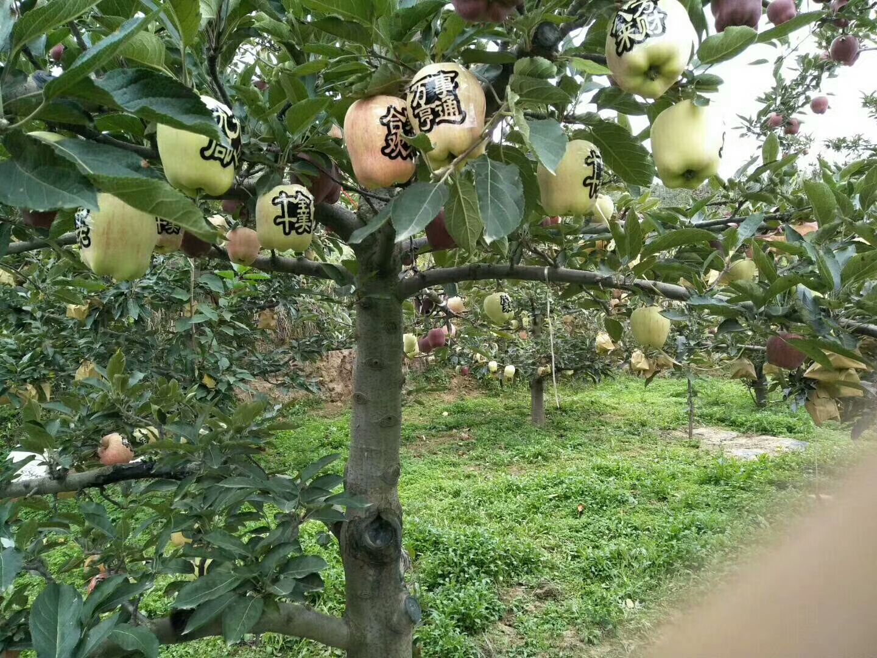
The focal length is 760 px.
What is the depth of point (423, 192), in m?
0.60
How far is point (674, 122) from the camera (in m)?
0.68
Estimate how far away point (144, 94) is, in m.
0.50
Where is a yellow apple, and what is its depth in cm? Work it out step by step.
Position in the image: (446, 111)
Opposite edges: (436, 63), (457, 155)
Size in pixels = √((457 − 436)² + (155 − 63)²) = 94 px
Real size ≈ 7.7 cm
Distance from the camera = focal length × real size ÷ size in pixels = 760 × 7.7 ÷ 94 = 62.3 cm
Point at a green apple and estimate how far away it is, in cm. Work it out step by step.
Position in the image: (687, 144)
Opposite edges: (679, 187), (693, 103)
Size in pixels = √((693 − 679)² + (187 − 103)²) = 85 px
Real size ≈ 7.6 cm
Distance from the camera = focal length × real size ÷ size in pixels = 760 × 7.6 ÷ 85 = 68.0 cm
